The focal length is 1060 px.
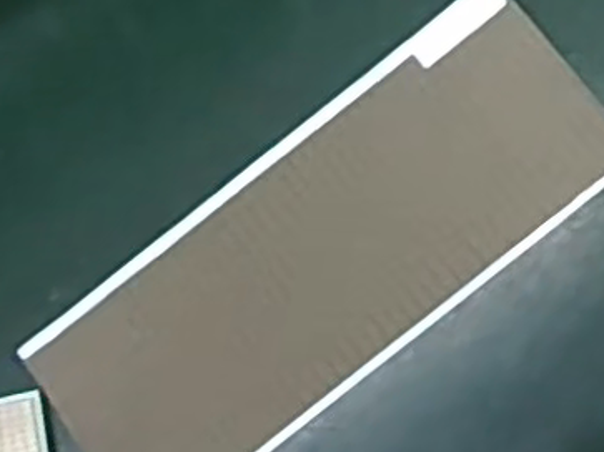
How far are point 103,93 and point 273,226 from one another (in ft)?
0.34

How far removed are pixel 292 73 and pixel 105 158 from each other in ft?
0.33

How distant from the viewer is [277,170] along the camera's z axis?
501 millimetres

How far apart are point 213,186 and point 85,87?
0.08 metres

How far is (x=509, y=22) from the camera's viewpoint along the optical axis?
1.564 ft

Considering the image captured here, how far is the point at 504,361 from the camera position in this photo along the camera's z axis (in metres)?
0.47

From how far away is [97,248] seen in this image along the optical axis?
518 millimetres

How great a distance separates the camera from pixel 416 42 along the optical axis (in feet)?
1.60

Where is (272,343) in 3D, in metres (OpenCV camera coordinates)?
(-0.013, 0.054, 0.494)

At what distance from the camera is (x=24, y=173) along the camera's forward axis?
525mm

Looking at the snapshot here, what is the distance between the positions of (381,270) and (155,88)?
5.43 inches

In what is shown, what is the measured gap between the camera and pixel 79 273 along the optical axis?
0.52 metres

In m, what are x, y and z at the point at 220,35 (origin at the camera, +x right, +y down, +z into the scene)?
(-0.038, -0.090, 0.499)

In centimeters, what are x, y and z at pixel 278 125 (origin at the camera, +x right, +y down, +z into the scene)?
(-1.0, -4.7, 49.9)

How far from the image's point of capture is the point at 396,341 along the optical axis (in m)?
0.48

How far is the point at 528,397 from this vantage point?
465mm

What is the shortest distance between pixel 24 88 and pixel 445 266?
0.723 feet

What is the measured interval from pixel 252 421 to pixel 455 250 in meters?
0.12
